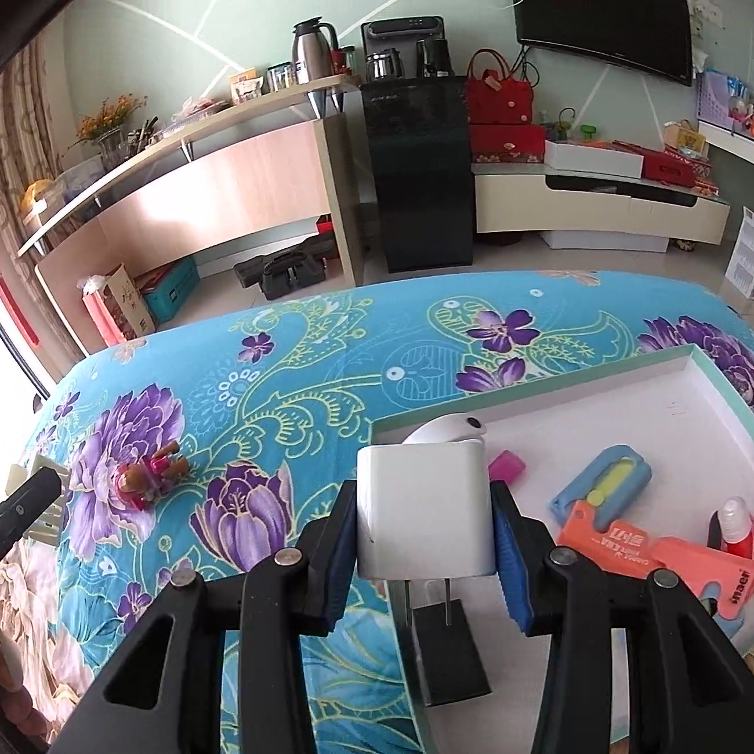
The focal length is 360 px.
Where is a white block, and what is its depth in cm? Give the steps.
Location: (423, 498)
Edges: (358, 514), (490, 508)
Apparent size = √((490 - 358)² + (514 - 508)²) = 132 px
True size ≈ 3.9 cm
Depth = focal length × true size / apparent size = 360 × 3.9 / 132 = 10.6 cm
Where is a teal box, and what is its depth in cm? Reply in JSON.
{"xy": [166, 286], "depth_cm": 124.1}
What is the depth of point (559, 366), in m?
0.29
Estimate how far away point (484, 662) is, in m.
0.15
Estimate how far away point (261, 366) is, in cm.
32.4
